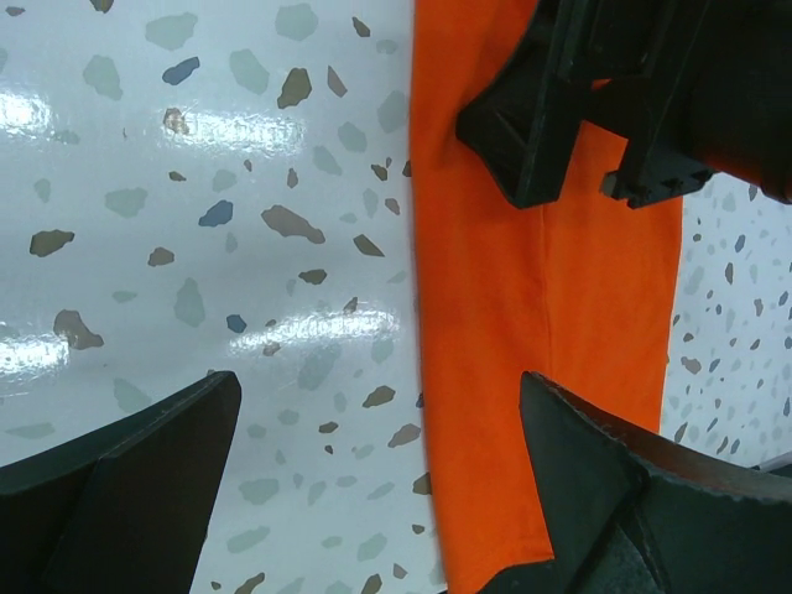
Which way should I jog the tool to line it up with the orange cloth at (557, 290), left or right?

Right.

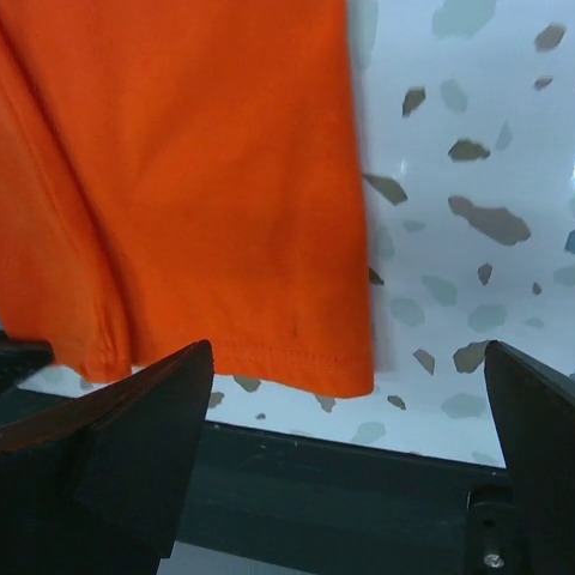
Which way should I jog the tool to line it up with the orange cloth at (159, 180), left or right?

Left.

